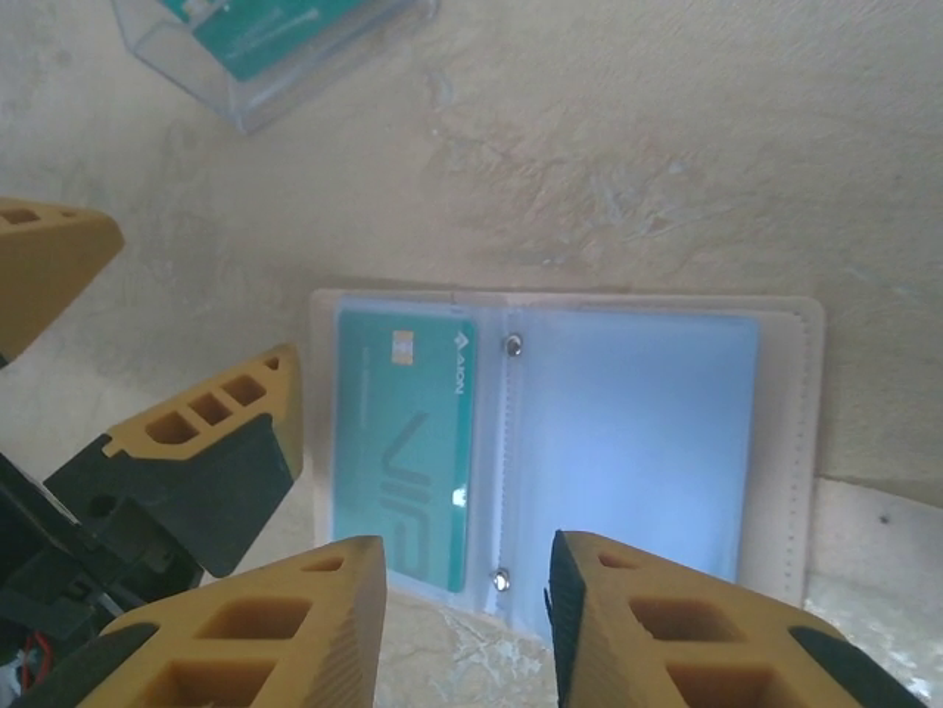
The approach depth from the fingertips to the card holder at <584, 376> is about seventy millimetres.
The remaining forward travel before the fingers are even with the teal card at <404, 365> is ninety-eight millimetres.
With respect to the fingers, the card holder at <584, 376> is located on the right.
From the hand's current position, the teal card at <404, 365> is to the left.
